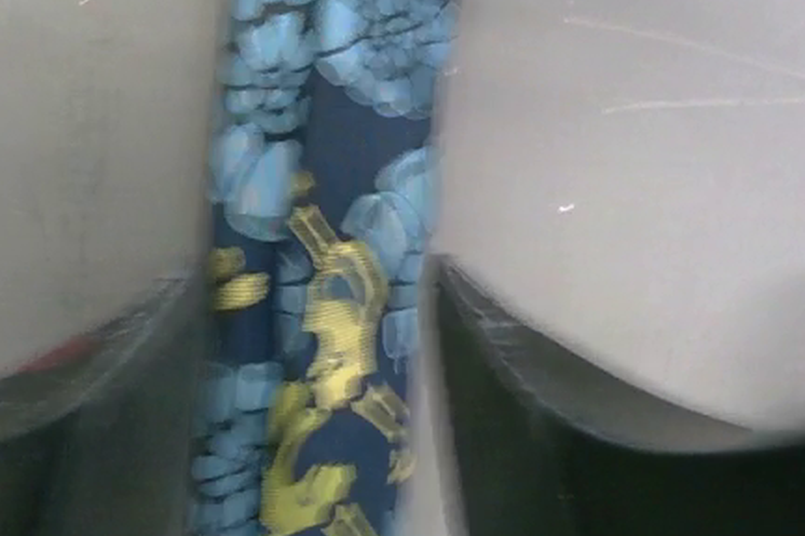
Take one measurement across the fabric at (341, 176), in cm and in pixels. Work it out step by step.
Physical size ~ 4.6 cm
Edges: (210, 161), (434, 188)
Apparent size = sqrt((434 - 210)**2 + (188 - 161)**2) = 226 px
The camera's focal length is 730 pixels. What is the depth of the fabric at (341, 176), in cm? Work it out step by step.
Distance from the camera = focal length * physical size / apparent size = 730 * 4.6 / 226 = 14.9 cm
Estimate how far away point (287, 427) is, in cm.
14.4
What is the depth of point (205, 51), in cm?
14.8
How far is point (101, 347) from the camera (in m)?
0.10
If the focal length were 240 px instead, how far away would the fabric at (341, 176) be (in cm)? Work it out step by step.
Distance from the camera = focal length * physical size / apparent size = 240 * 4.6 / 226 = 4.9 cm
